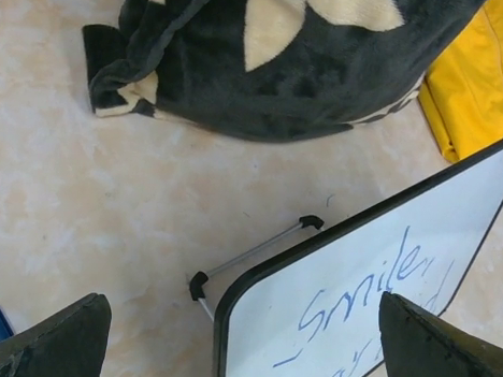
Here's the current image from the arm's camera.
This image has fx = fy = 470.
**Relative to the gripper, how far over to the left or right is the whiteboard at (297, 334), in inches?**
1.2in right

